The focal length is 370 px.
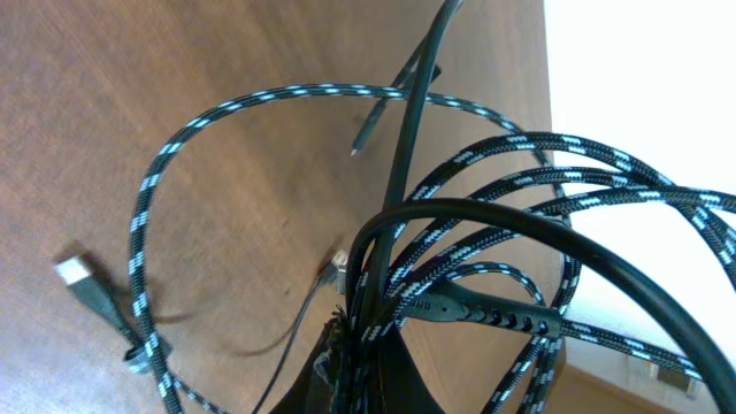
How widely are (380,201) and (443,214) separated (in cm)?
27.9

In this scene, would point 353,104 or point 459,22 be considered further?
point 459,22

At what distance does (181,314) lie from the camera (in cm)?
24.7

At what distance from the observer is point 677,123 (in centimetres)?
49.8

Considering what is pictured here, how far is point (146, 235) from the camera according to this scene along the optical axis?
222mm

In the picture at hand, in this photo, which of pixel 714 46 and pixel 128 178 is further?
pixel 714 46

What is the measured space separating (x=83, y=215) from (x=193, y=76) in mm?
99

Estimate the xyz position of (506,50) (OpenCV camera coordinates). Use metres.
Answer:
(0.172, -0.197, 0.464)

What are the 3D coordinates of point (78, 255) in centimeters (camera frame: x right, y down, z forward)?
(-15.7, 2.6, 20.1)

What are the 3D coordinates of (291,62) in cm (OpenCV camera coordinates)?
(-5.5, -10.3, 26.4)

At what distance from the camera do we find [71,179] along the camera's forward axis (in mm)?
192

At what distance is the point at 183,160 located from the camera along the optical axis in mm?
228

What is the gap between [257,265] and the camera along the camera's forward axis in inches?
11.03

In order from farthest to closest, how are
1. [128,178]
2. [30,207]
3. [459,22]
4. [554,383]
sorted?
[554,383] → [459,22] → [128,178] → [30,207]

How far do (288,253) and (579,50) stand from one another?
496 mm

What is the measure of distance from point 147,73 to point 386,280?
193mm

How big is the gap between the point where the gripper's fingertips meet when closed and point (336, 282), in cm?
24.6

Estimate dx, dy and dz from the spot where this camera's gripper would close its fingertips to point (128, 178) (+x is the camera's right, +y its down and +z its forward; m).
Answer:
(-0.135, -0.050, 0.114)

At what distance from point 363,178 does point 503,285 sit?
37.8 cm

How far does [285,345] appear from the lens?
315mm

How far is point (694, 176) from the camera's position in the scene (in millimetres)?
526

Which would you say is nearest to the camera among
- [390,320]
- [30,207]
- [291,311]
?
[390,320]

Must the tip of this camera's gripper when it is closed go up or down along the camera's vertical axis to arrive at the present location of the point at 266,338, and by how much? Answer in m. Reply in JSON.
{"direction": "down", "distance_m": 0.072}

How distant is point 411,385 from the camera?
0.203 ft

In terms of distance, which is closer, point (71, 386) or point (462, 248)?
point (462, 248)

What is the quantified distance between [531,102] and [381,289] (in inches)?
21.23

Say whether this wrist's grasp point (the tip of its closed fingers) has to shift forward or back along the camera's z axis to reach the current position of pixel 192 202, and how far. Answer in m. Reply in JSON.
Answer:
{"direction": "forward", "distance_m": 0.142}
